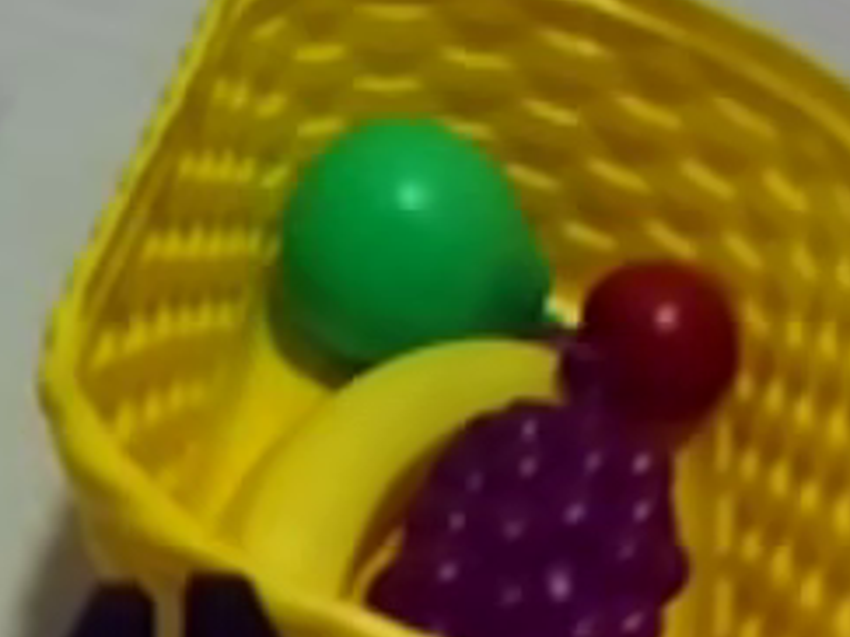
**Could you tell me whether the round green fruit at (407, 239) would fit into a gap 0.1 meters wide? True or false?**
True

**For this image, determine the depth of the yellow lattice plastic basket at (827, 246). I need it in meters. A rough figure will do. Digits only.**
0.34

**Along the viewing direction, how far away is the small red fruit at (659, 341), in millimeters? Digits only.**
352

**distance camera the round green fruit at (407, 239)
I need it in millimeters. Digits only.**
343

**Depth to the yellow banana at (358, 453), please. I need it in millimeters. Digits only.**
314

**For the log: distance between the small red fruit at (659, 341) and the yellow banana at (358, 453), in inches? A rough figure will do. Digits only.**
4

